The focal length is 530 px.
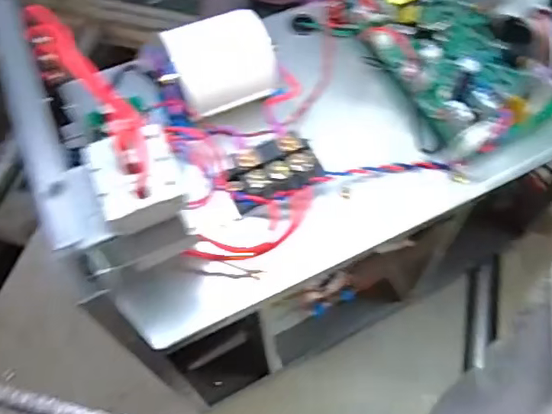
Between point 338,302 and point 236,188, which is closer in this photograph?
point 236,188

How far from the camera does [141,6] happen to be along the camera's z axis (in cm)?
100.4

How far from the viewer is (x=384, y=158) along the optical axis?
511mm

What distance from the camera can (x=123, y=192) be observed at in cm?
30.2

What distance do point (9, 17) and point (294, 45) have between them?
25.9cm

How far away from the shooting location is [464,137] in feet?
1.295

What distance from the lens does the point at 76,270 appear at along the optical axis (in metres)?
0.310

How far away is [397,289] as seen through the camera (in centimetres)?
68.0

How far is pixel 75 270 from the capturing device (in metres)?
0.309

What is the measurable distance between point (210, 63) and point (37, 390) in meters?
0.520

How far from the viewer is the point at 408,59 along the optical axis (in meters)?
0.448

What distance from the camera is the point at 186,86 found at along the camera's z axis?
1.305 ft

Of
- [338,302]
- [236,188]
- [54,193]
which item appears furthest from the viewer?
[338,302]

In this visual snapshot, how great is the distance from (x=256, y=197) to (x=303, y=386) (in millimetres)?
353

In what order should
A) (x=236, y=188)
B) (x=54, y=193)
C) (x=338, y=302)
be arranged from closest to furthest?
(x=54, y=193) < (x=236, y=188) < (x=338, y=302)

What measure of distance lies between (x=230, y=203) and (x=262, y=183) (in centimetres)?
3.4

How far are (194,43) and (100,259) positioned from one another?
0.174 metres

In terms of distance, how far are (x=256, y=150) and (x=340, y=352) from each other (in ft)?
1.217

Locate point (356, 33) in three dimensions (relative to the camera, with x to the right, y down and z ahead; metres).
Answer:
(0.077, -0.167, 0.483)

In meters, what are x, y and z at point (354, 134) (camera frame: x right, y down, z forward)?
(0.080, -0.074, 0.518)

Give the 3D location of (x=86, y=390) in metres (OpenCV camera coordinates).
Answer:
(-0.227, 0.218, 0.705)
